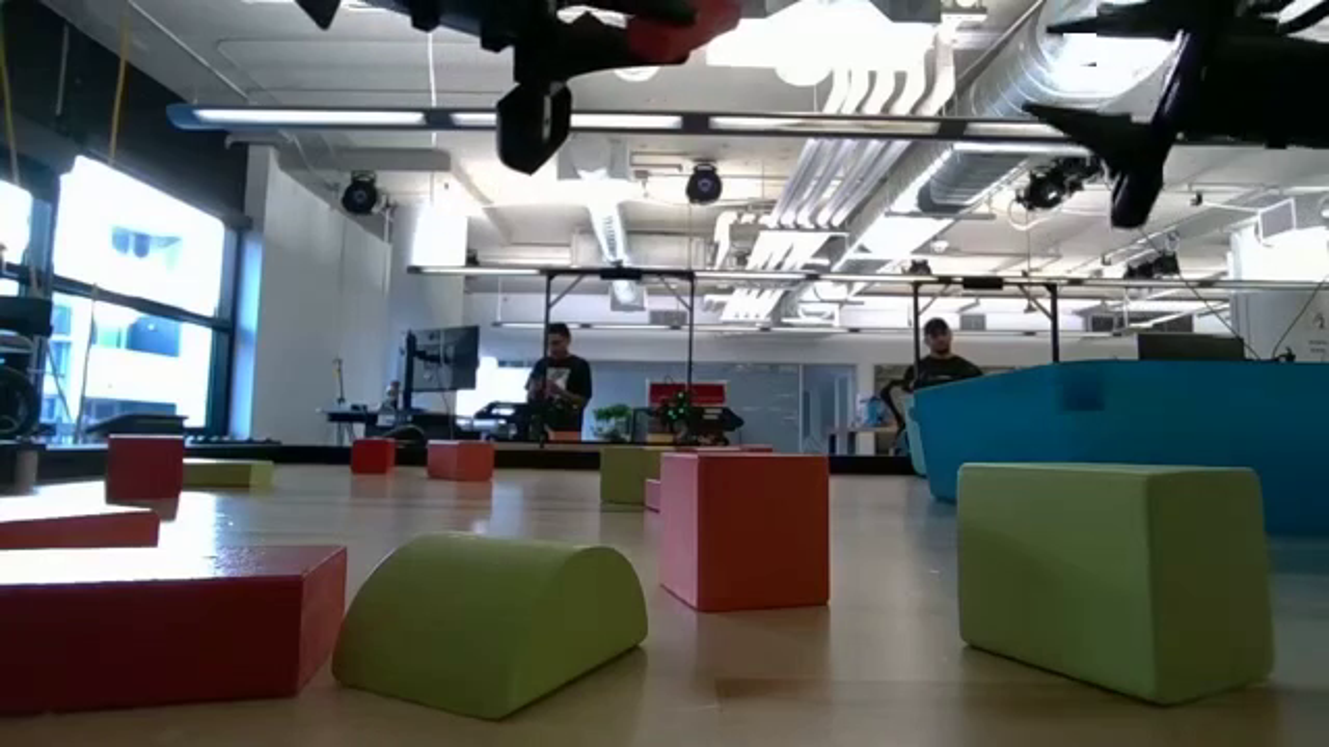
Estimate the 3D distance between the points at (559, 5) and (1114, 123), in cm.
37.3
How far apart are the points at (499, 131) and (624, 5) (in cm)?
10.7
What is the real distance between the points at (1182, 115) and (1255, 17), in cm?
6.5
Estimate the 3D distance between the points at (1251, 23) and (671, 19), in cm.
36.8
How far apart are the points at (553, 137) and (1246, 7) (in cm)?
44.4
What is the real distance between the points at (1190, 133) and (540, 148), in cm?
40.1
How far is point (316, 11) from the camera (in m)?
0.374
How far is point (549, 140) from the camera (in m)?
0.426
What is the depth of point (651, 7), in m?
0.337
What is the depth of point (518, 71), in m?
0.369
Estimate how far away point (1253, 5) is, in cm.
42.2
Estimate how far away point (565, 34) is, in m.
0.360
